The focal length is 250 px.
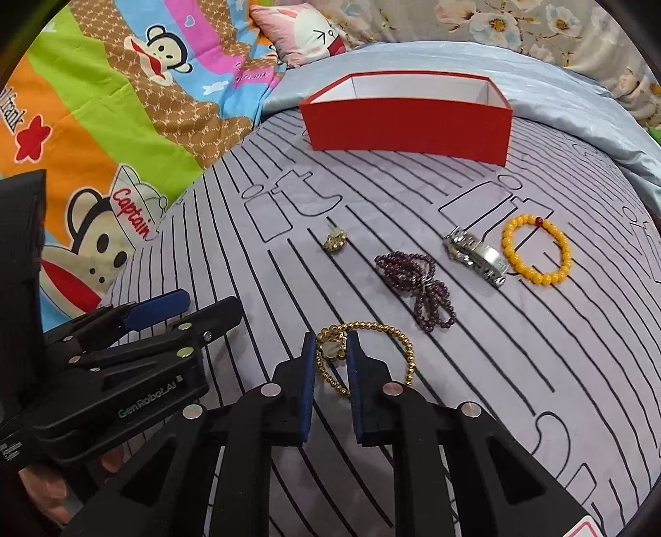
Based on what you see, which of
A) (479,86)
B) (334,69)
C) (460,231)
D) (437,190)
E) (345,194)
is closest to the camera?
(460,231)

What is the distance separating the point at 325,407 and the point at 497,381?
0.094 meters

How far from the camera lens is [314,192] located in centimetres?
23.3

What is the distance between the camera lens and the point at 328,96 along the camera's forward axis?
289 millimetres

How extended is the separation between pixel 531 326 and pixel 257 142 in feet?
1.382

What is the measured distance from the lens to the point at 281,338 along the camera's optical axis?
0.156 m

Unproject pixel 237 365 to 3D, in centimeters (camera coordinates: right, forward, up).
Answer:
(-6.1, 14.9, -5.6)

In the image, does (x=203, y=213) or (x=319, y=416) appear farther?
(x=203, y=213)

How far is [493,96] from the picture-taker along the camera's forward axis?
21.8 centimetres

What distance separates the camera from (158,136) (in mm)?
318

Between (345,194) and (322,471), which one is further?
(345,194)

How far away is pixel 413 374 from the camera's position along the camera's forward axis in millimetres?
125

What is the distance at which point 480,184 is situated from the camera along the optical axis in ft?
0.628

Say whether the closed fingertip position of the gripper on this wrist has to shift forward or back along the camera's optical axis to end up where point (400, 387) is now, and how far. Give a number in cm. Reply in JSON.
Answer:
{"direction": "back", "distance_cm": 5.2}

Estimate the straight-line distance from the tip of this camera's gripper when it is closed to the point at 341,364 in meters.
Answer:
0.015

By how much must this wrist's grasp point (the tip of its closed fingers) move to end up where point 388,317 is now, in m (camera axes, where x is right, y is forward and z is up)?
(0.032, 0.018, 0.013)

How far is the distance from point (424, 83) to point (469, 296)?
13.80 inches

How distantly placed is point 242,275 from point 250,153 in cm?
23.4

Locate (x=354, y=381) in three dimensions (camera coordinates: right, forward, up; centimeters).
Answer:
(0.8, 8.6, -3.7)

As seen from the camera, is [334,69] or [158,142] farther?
[334,69]

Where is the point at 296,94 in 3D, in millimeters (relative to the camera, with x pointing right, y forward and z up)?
(-69, 396, 352)

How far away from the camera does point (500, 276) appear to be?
130mm

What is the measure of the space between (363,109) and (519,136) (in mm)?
216

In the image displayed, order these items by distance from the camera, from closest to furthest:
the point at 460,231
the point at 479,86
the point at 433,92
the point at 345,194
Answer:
the point at 460,231, the point at 345,194, the point at 479,86, the point at 433,92

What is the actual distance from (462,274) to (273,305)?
0.128m

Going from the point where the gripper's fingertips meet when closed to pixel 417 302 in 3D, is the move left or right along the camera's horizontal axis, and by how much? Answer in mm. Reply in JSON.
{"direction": "right", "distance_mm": 48}

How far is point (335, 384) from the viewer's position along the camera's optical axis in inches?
5.10
